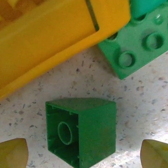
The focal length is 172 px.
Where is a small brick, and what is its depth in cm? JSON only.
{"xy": [81, 131], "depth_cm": 8.5}
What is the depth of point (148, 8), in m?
0.070
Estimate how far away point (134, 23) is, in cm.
8.3
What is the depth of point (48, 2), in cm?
6.2
